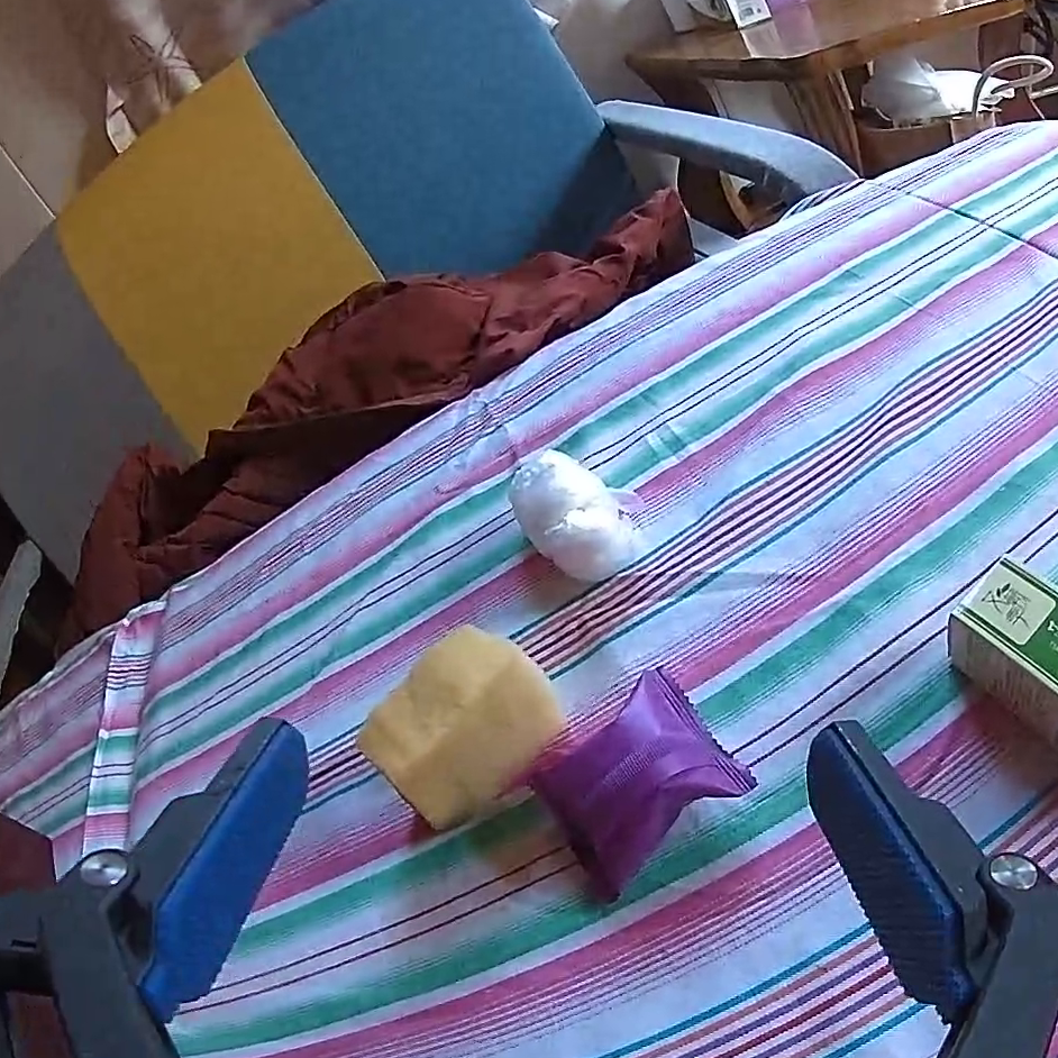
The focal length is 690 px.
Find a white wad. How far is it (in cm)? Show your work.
Pixel: (572, 516)
Edge pixels: (547, 560), (599, 477)
Apparent span = √((599 − 547)² + (560 − 477)²) = 98 px
Actual span ≈ 4.3 cm
Depth = focal length × actual span ÷ apparent span = 690 × 4.3 ÷ 98 = 30.3 cm
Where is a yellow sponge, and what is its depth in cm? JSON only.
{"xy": [465, 740], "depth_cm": 22.4}
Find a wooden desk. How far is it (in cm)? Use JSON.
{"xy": [830, 38], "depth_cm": 66.7}
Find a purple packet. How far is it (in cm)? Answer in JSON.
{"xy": [634, 785], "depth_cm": 20.2}
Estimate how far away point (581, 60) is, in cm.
104.8
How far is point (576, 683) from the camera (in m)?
0.277
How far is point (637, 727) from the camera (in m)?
0.215
